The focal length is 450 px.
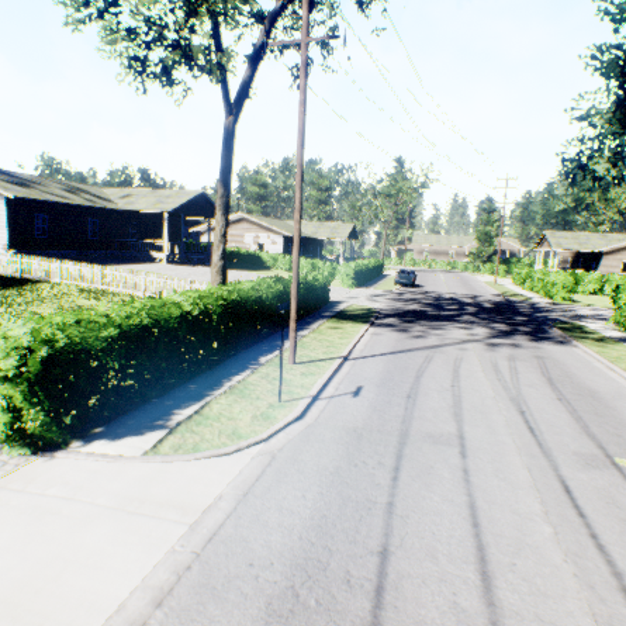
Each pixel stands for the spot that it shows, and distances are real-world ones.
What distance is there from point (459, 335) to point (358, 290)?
18025 millimetres

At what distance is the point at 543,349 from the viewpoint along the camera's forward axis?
17766 mm

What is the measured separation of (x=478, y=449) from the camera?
27.8 feet

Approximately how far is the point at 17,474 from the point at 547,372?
46.6 ft

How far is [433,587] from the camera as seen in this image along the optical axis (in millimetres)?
4928

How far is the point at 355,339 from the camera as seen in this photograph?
17.5m

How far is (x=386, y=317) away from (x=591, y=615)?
19.8 metres

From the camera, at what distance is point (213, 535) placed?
564 centimetres

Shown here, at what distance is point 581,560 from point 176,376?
8924 mm

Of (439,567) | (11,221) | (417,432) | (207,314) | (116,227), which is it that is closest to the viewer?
(439,567)

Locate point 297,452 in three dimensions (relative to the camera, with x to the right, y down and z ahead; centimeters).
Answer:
(-27, 251, 802)

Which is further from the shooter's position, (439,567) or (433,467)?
(433,467)

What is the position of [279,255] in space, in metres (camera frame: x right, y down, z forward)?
(-3.66, -6.29, 49.87)

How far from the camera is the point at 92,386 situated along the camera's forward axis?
27.3ft

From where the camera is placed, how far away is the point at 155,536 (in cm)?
557

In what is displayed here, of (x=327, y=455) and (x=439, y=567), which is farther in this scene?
(x=327, y=455)

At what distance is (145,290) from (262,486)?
17.8 meters

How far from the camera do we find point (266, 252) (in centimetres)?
5032

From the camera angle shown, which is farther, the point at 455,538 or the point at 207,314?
the point at 207,314

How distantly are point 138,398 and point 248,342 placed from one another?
22.7 ft

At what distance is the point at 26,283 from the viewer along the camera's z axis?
21.6m

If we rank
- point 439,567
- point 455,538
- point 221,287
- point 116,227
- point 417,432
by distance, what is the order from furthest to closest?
point 116,227
point 221,287
point 417,432
point 455,538
point 439,567

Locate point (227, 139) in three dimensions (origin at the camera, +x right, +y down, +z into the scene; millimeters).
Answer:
(-3420, -6916, 18272)
